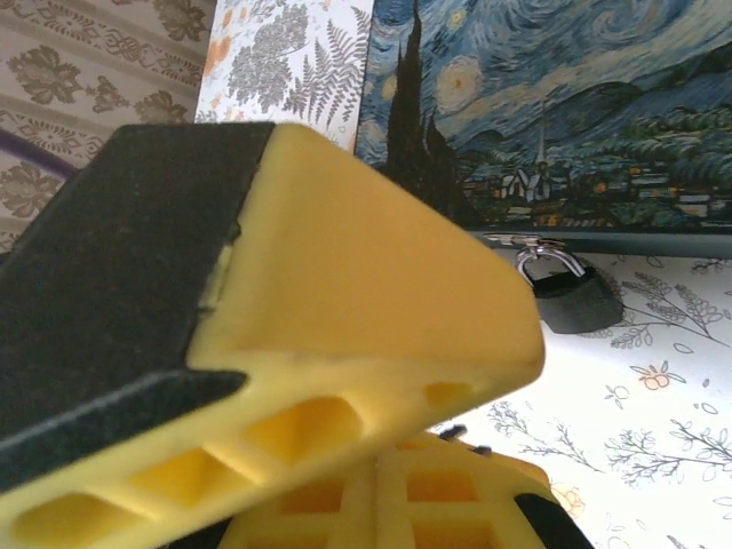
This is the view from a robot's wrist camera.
[request] What margin of depth does the surface at (579, 101) have over the surface at (134, 135)? A rough figure will do. Reply in plain English.
[reply] 8 centimetres behind.
[request] What margin of depth does the surface at (564, 275) have over the surface at (522, 101)? A rough figure will do. Reply in plain English.
[reply] 3 centimetres behind.
[request] What margin of depth does the surface at (542, 380) have over the surface at (586, 104)? A rough figure will do. Reply in plain English.
[reply] 8 centimetres behind.
